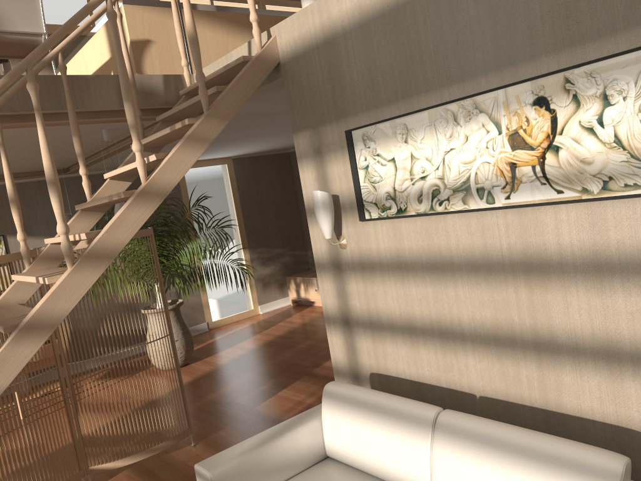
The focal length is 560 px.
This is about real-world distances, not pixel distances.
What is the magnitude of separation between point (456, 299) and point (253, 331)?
5.10m

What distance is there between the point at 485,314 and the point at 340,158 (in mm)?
1138

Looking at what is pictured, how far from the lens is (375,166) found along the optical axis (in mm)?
2827

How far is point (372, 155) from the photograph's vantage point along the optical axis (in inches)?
111

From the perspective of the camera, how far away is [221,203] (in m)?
8.13

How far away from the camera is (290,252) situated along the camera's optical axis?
8844mm

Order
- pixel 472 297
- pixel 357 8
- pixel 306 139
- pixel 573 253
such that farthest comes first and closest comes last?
pixel 306 139
pixel 357 8
pixel 472 297
pixel 573 253

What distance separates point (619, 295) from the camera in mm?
2020

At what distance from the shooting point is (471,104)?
233cm

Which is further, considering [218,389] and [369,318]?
[218,389]

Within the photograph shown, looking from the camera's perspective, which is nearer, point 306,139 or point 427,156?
point 427,156

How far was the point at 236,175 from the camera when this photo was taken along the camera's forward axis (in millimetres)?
8280

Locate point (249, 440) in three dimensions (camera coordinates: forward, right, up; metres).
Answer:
(2.68, -0.34, -0.96)

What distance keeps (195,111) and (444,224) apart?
1889 mm

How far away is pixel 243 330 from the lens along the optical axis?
7.55m

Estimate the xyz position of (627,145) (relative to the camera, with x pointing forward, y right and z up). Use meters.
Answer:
(1.89, 1.05, 0.32)

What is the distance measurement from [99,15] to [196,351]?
432cm

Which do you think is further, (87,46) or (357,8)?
(87,46)

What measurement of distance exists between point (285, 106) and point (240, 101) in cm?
131

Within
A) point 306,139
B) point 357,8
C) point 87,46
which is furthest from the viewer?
point 87,46

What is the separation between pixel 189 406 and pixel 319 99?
317 cm

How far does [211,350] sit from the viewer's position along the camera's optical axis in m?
6.77

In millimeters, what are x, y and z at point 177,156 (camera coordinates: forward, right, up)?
(2859, -737, 434)
